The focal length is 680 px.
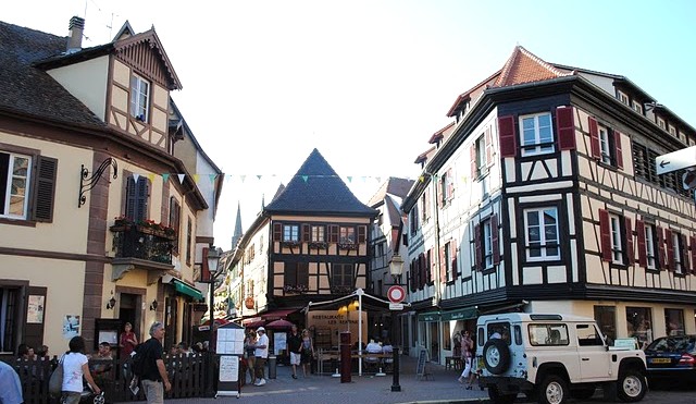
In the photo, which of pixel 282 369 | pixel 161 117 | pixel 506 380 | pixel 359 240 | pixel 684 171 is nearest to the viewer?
pixel 684 171

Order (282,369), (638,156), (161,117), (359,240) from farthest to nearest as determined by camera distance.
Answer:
(359,240) → (282,369) → (638,156) → (161,117)

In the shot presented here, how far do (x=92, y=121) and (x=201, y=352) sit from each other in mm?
6495

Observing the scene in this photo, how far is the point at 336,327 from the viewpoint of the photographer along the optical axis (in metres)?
32.5

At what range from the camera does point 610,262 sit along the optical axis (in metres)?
21.0

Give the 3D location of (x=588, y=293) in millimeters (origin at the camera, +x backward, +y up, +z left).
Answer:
(-19812, -2656, -7003)

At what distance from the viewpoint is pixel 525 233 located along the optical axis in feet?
67.5

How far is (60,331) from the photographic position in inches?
626

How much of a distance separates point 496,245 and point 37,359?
44.2ft

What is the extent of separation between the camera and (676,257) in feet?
84.1

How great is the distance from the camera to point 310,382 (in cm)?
2042

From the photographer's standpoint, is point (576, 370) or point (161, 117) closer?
point (576, 370)

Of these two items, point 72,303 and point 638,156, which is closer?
point 72,303

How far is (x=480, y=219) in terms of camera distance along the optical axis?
2303 centimetres

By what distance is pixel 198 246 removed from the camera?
1196 inches

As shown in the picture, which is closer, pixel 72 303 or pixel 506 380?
pixel 506 380

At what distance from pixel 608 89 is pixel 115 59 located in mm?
16152

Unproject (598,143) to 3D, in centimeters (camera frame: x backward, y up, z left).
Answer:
(-2173, 187, -799)

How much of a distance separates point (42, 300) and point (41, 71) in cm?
644

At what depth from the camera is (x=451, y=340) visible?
27.3 metres

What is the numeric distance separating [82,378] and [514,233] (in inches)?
551

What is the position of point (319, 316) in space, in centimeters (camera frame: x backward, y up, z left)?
(-3112, -522, 132)

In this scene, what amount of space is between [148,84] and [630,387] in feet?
48.2
